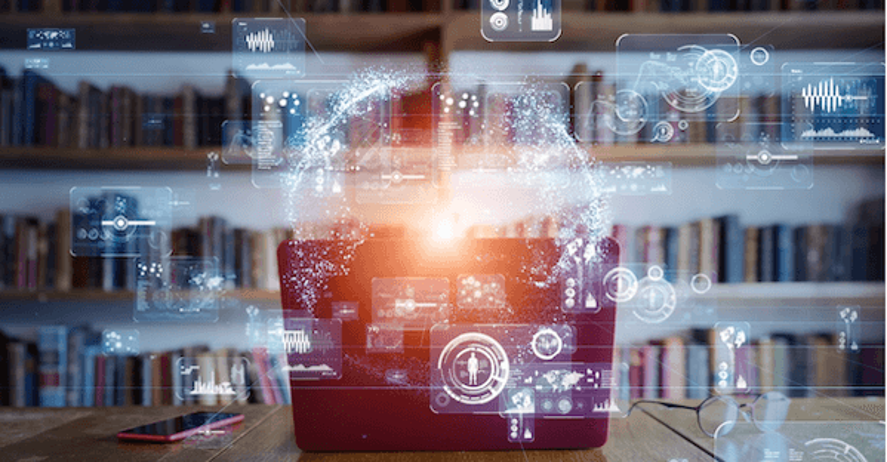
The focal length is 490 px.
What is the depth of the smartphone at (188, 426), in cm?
67.5
